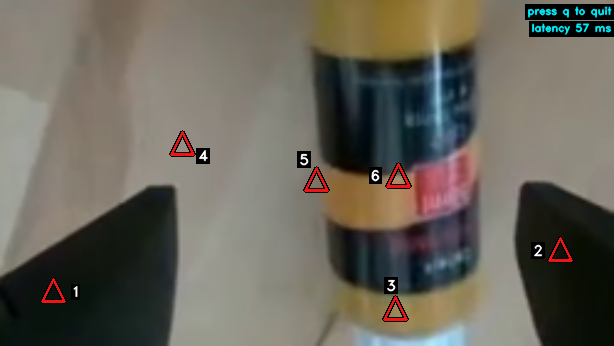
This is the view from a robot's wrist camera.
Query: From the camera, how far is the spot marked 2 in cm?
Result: 9.6
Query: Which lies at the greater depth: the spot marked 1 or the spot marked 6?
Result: spot marked 6
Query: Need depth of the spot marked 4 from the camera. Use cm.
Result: 18.1
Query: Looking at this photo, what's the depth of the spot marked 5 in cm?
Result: 18.6
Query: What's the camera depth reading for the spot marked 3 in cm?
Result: 16.5
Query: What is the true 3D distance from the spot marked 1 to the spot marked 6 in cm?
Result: 8.9
